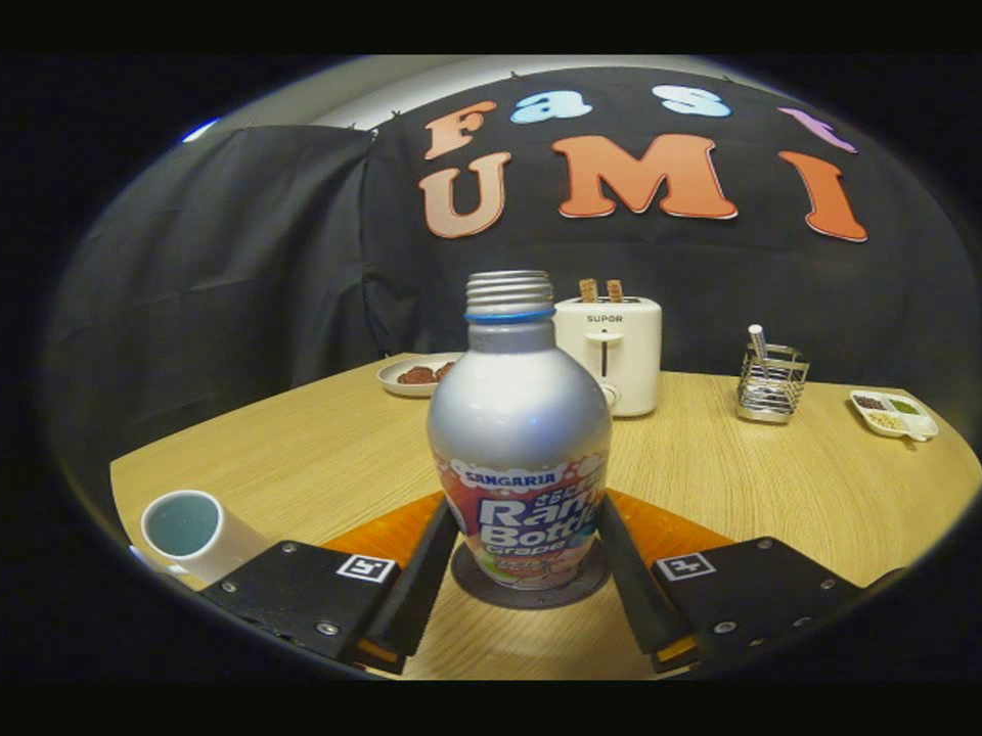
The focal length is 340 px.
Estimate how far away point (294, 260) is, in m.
0.634
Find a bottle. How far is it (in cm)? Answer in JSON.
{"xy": [518, 450], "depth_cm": 9.5}
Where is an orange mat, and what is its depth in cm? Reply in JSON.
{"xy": [673, 532], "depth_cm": 9.7}
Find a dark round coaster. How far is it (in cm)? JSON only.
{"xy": [530, 591], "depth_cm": 14.3}
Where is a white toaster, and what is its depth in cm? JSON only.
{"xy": [617, 352], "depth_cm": 37.0}
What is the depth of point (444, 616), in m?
0.135
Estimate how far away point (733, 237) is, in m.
0.473
